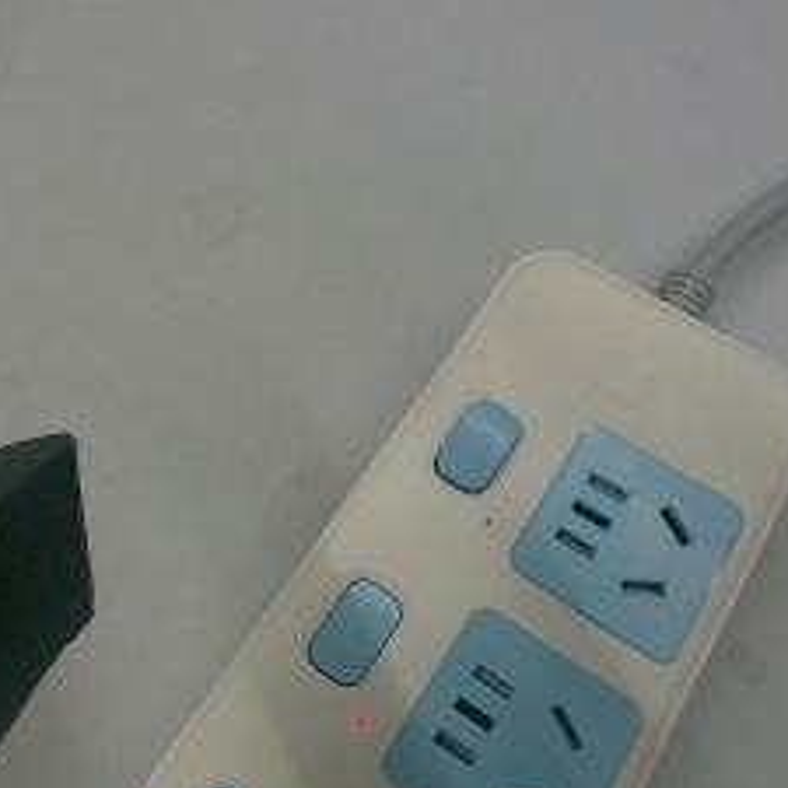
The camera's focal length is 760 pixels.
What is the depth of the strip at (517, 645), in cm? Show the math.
Actual size ≈ 6.9 cm
Opposite edges: (333, 516), (659, 746)
Size in pixels = √((659 − 333)² + (746 − 516)²) = 399 px
Distance from the camera = focal length × actual size ÷ size in pixels = 760 × 6.9 ÷ 399 = 13.1 cm
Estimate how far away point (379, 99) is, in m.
0.217
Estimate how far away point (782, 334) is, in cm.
18.7
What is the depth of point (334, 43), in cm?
22.5
